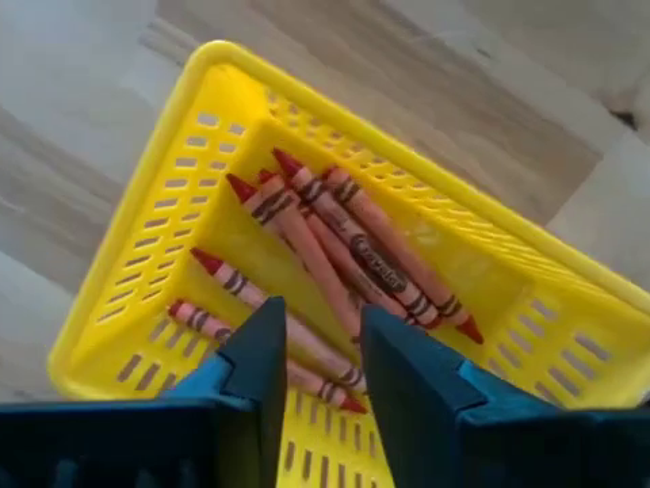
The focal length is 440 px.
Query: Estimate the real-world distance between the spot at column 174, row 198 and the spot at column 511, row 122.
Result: 12.5 cm
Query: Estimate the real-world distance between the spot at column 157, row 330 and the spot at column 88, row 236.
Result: 5.0 cm
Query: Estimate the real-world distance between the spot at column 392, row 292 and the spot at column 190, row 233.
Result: 8.0 cm
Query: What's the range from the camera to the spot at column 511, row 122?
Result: 16.8 cm
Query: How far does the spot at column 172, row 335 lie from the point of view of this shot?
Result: 16.6 cm
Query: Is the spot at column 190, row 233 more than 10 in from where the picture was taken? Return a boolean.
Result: false
